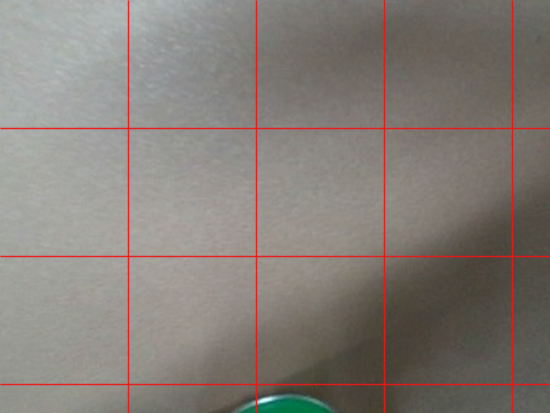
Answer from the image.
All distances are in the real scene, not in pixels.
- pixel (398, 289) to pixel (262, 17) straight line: 6.2 centimetres
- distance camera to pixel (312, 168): 13.1 centimetres
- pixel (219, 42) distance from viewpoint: 12.6 centimetres
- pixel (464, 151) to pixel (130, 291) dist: 7.9 centimetres
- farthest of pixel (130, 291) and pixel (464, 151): pixel (130, 291)
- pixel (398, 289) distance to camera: 13.6 centimetres
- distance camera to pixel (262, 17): 12.3 centimetres
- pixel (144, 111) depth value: 13.2 centimetres
